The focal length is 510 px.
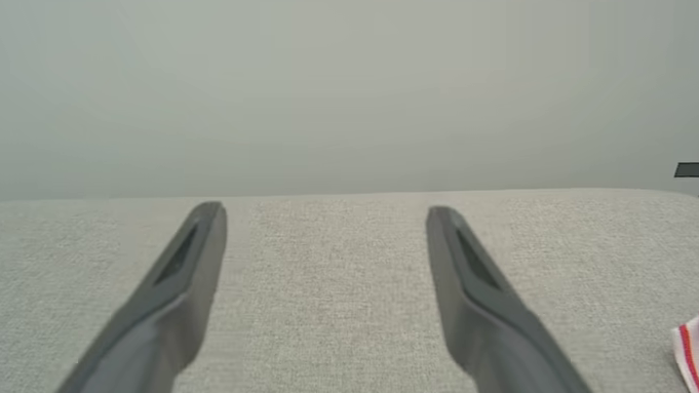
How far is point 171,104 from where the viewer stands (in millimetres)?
635

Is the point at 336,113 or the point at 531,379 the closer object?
the point at 531,379

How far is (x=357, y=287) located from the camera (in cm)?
33.2

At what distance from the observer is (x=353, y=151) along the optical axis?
0.648 metres

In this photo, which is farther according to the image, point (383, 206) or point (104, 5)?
point (104, 5)

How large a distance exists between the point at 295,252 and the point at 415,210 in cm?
11.8

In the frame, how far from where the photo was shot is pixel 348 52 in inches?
22.93

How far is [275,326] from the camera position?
0.989ft

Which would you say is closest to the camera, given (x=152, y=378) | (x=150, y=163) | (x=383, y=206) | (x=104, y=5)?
(x=152, y=378)

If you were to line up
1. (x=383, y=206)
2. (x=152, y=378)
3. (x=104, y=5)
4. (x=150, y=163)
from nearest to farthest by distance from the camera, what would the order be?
1. (x=152, y=378)
2. (x=383, y=206)
3. (x=104, y=5)
4. (x=150, y=163)

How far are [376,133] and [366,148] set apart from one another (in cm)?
2.3

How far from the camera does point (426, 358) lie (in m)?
0.283

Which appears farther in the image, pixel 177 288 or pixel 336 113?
pixel 336 113

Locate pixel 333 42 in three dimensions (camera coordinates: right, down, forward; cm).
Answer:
(-2.0, -17.9, 57.8)

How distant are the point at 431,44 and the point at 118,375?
21.82 inches

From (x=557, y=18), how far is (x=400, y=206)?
0.945ft

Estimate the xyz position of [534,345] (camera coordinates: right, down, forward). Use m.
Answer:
(0.026, 0.021, 0.076)

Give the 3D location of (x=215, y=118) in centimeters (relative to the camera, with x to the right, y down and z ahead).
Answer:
(-17.5, -10.2, 64.1)

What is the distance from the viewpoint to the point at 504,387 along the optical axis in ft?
0.243

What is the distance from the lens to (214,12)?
1.867 ft

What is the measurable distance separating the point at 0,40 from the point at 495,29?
617 mm

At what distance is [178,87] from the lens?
622 mm

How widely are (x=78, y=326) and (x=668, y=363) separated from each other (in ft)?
1.105
